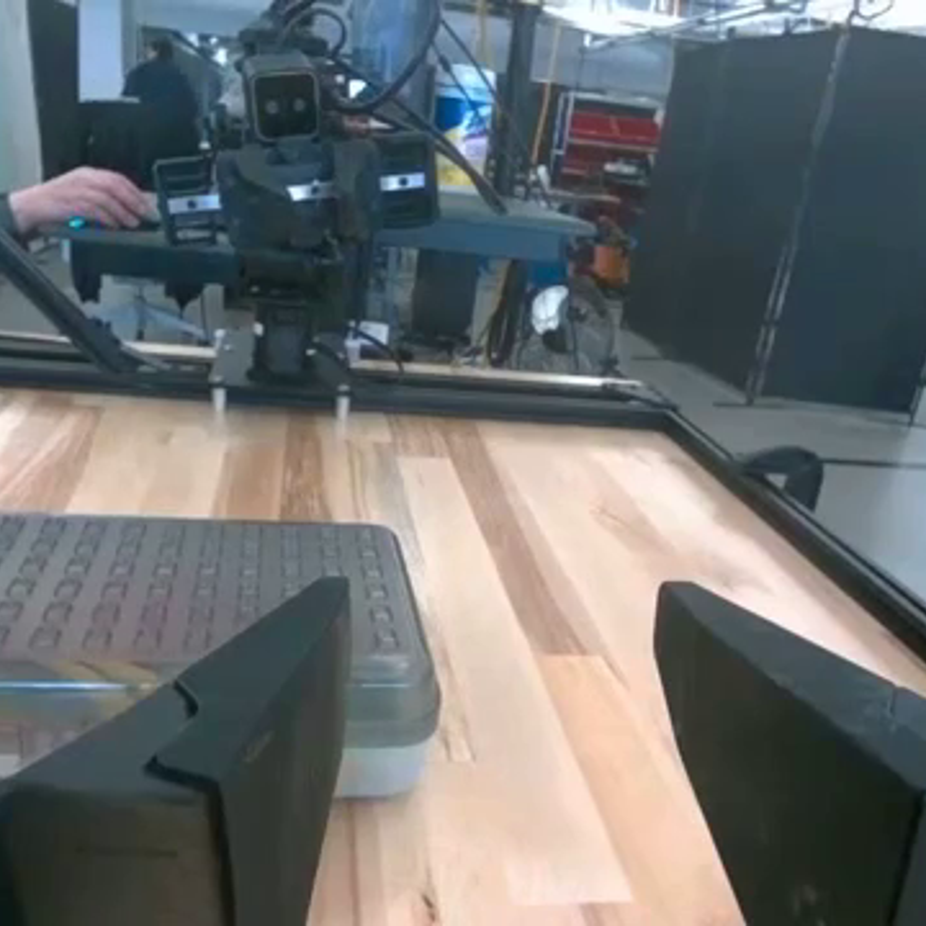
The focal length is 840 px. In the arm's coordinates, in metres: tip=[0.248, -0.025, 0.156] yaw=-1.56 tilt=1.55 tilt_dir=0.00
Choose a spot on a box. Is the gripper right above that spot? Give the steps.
Box: at (117, 631)
Where the gripper would land: below the picture
Gap right in the picture ≈ -0.104 m
Gap up in the picture ≈ 0.164 m
Picture right, in the arm's axes = (cos(yaw), sin(yaw)) = (cos(-1.56), sin(-1.56)) = (0.011, -1.000)
Picture up, in the arm's axes = (-sin(yaw), cos(yaw)) = (1.000, 0.011)
Move = gap right * picture right + gap up * picture up = -0.104 * (0.011, -1.000) + 0.164 * (1.000, 0.011) = (0.163, 0.106) m
Goal = tip + move = (0.248, -0.025) + (0.163, 0.106) = (0.411, 0.081) m
Length of the move = sqrt(0.163^2 + 0.106^2) = 0.194 m
Lined up (within 0.02 m)? 0.194 >= 0.02, so no
